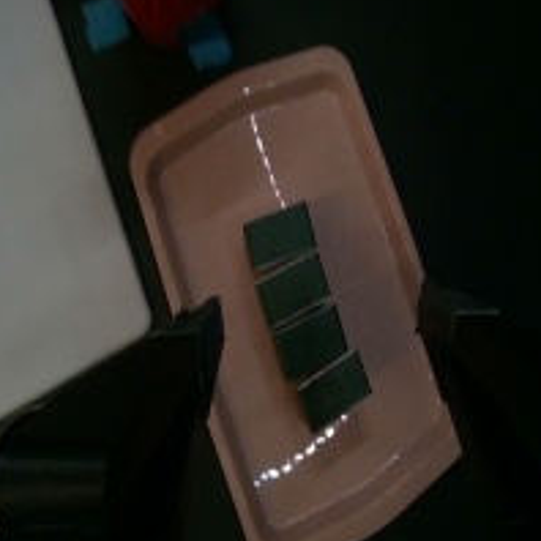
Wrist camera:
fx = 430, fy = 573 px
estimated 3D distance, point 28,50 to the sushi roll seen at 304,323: 21.9 centimetres.
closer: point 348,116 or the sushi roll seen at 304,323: The sushi roll seen at 304,323.
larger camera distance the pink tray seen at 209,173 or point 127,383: The pink tray seen at 209,173.
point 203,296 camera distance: 27.2 centimetres.
